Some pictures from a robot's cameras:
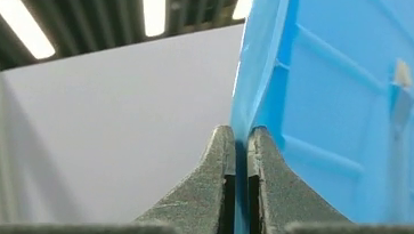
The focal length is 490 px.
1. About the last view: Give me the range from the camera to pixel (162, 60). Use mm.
776
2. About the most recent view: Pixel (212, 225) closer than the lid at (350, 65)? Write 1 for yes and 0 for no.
1
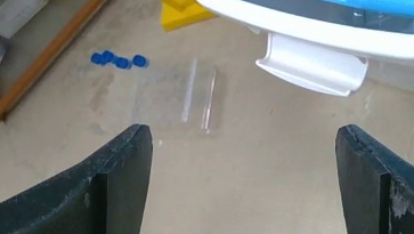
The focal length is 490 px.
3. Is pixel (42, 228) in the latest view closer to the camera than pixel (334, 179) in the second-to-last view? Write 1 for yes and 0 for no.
1
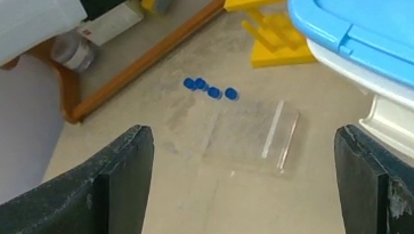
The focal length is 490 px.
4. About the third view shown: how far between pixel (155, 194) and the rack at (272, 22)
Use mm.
281
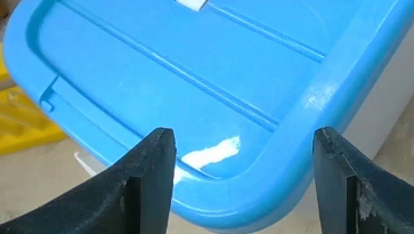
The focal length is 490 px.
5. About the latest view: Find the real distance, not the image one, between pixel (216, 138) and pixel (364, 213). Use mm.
165
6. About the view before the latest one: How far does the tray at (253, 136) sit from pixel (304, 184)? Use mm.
102
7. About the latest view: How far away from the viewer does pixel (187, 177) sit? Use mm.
244
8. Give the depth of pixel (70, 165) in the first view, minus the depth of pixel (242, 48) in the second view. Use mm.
219
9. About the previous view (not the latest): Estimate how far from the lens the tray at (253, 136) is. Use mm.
621
